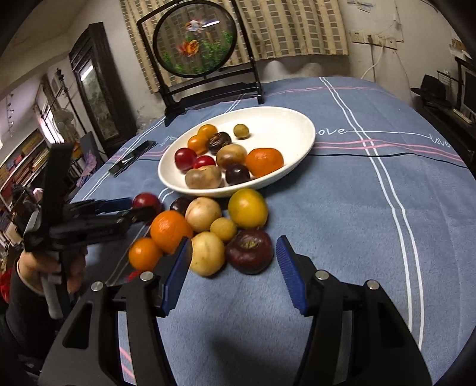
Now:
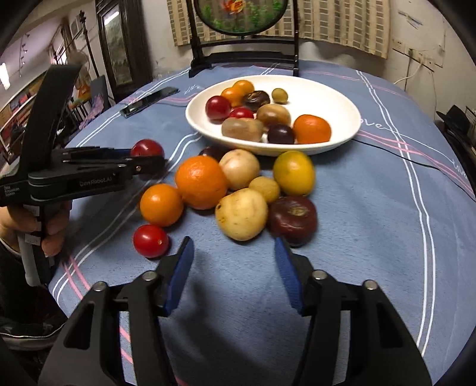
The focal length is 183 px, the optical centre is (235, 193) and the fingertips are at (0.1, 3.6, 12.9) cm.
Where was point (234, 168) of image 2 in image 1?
[196, 215]
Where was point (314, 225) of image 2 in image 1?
[266, 253]
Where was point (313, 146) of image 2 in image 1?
[265, 178]
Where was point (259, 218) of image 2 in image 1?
[215, 256]
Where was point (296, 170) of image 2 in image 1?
[245, 207]
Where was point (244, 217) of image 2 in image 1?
[201, 257]
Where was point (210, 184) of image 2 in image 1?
[176, 234]
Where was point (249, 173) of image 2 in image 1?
[209, 217]
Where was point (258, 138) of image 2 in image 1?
[215, 183]
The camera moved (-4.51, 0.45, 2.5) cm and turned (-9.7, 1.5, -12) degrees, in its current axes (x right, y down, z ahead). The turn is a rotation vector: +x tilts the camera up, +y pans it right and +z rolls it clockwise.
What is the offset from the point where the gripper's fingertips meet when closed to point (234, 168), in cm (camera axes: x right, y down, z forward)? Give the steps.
Same point in image 1: (196, 215)
Lens distortion: small
Corrected for the turn = (196, 215) rotated by (9.7, -1.5, 12) degrees = (191, 175)
Shift in x = 191 − 234 = -43 px
Pixels from centre = 191 − 235 = -44 px
Depth = (focal length × move right − pixels from centre × move ahead) ÷ shift = (183 × (-4.51) − (-44) × 2.5) ÷ (-43) = (-825.33 − (-110)) ÷ (-43) = -715.33 ÷ (-43) = 16.6 cm
Right of the camera = (x − centre x) × depth ÷ focal length = (234 − 235) × 16.6 ÷ 183 = -0.1 cm
Down from the camera = (y − centre y) × depth ÷ focal length = (168 − 193) × 16.6 ÷ 183 = -2.3 cm
From the fingertips = (right, down, depth) − fingertips = (-0.1, -2.3, 16.6) − (0.1, 3.6, 12.9) = (-0.2, -5.9, 3.7) cm
If I closed now, would that point be between the fingertips? no
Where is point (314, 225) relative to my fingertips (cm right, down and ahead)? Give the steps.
Same point in image 1: (266, 253)
Lens distortion: too large to triangulate
Depth ≈ 12.5 cm
Right of the camera ≈ 5.8 cm
Down from the camera ≈ 2.4 cm
From the fingertips = (right, down, depth) − fingertips = (5.8, 2.4, 12.5) − (0.1, 3.6, 12.9) = (5.7, -1.2, -0.4) cm
If I closed now, would that point be between the fingertips? no
